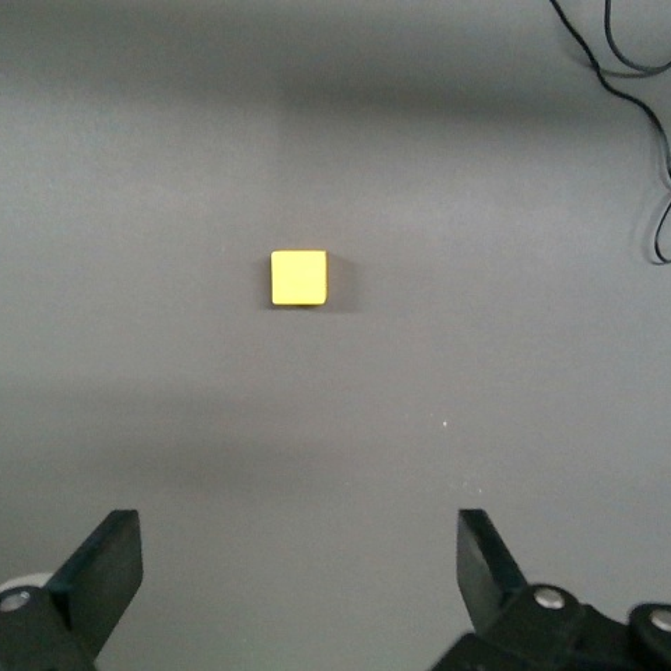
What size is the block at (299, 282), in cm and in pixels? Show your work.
True size ~ 5.1 cm
Endpoints: (299, 250), (299, 305)
Size in the image = 305 - 250 = 55 px
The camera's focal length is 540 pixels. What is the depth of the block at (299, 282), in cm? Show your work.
Distance from the camera = focal length * true size / size in the image = 540 * 5.1 / 55 = 50.1 cm
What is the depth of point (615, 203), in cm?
53.7
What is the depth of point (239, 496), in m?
0.604
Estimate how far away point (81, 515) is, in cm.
61.7
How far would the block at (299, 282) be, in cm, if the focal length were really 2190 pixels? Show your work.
Distance from the camera = focal length * true size / size in the image = 2190 * 5.1 / 55 = 203.1 cm
